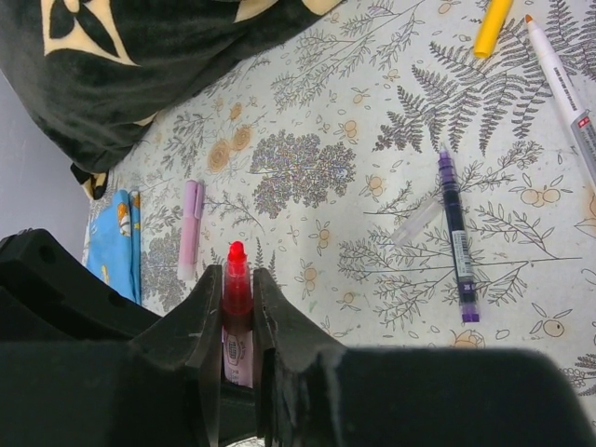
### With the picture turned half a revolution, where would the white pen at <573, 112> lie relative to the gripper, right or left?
left

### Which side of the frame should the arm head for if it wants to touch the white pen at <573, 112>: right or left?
right

